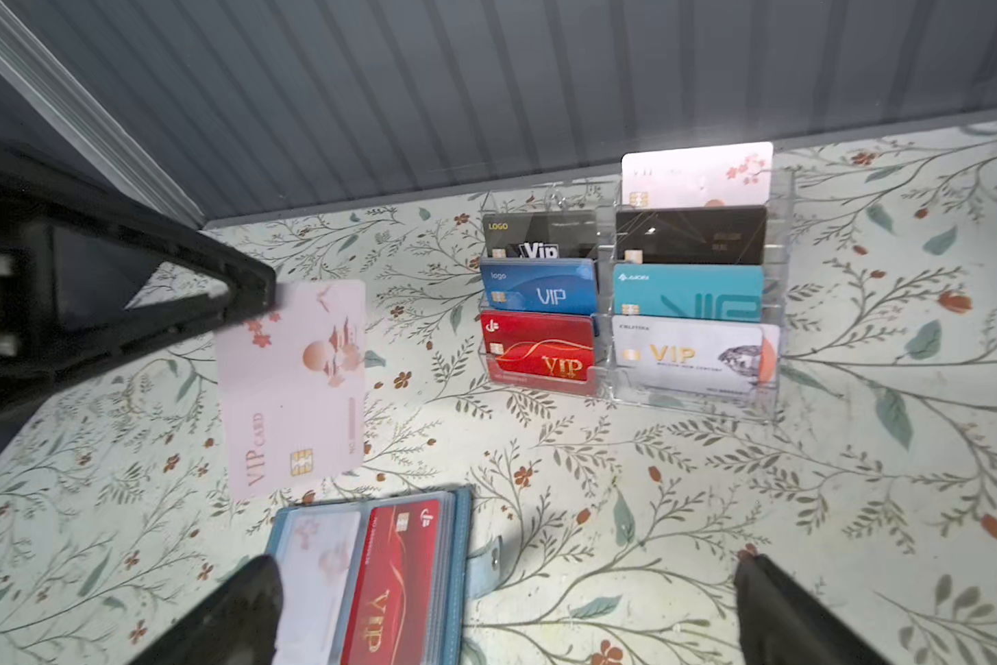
<question>Is the closest approach of the TCP's axis to the pink credit card located at (294,387) within 40 millimeters? Yes or no?</question>
<answer>No.</answer>
<question>What vertical offset, in the gripper frame, lies between the red credit card located at (390,594) and the gripper's approach axis?</question>
<answer>Around 177 millimeters down, I think.</answer>
<question>Compared with the jaws, is the red credit card located at (390,594) on the left or the right?</question>
<answer>Left, judging by the image.</answer>
